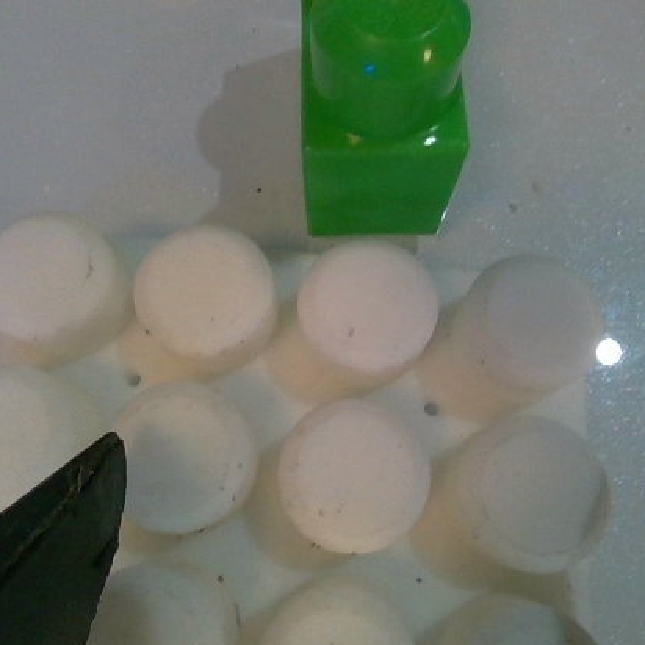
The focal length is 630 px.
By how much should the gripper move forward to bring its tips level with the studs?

About 0.3 inches.

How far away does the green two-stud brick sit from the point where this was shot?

Estimated at 4.3 inches.

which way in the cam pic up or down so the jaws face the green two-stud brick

Shift up.

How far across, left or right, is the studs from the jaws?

0.2 inches to the left or so.

